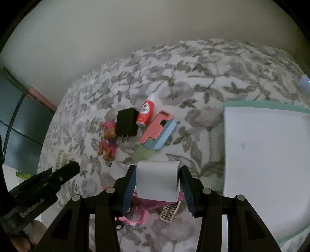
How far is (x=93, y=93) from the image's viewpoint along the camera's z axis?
390 mm

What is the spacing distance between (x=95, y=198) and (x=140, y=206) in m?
0.11

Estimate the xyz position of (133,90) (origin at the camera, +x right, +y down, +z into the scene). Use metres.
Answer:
(-0.060, -0.117, 0.282)

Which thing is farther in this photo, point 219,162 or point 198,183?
point 219,162

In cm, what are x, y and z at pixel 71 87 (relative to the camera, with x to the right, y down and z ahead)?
(-58.5, -33.7, 60.6)

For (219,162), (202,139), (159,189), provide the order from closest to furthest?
(159,189) < (219,162) < (202,139)

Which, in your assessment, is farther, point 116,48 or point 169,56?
point 116,48

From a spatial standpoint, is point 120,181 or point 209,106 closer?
point 120,181

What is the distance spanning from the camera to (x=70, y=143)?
1.071 feet

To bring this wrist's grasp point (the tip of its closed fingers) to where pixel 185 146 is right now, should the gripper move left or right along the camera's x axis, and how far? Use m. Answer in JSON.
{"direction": "right", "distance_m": 0.044}

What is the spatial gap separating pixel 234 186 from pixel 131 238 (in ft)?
0.63

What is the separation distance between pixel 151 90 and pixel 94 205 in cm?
24.7

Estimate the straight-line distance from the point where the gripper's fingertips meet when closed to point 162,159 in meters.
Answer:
0.07

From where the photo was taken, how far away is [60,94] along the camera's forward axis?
0.83 metres

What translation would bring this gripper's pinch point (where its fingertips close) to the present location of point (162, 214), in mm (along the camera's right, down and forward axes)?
(7, 76, 17)

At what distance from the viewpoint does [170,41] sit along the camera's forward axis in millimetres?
350

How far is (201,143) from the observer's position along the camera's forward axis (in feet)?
0.59

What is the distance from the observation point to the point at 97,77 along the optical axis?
447 millimetres

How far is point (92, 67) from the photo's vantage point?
1.762 ft

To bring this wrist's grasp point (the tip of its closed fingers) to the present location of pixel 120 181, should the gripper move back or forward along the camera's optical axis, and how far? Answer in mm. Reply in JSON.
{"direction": "back", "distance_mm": 42}

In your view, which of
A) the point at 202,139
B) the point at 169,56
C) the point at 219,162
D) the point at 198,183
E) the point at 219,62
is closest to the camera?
the point at 198,183

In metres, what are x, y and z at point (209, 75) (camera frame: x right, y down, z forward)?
(0.116, -0.135, 0.220)

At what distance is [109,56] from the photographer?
46.9 centimetres

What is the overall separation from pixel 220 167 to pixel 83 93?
0.56 metres

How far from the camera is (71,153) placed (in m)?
0.30

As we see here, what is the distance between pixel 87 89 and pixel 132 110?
37.8cm

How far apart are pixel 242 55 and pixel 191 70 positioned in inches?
6.94
